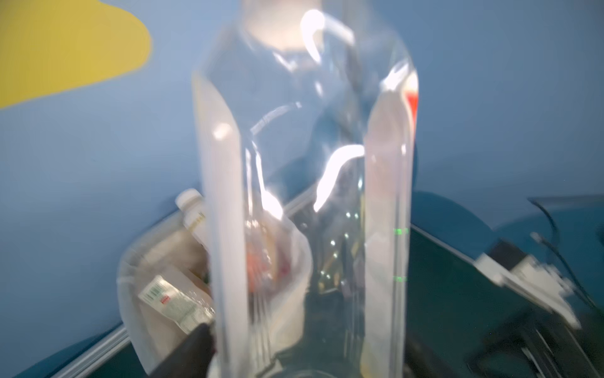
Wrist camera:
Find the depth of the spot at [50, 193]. 293 millimetres.
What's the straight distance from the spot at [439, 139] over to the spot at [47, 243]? 786 millimetres.
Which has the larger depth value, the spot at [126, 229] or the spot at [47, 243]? The spot at [126, 229].
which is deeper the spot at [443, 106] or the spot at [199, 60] The spot at [443, 106].
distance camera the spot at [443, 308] 514 millimetres.
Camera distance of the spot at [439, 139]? 524 millimetres.
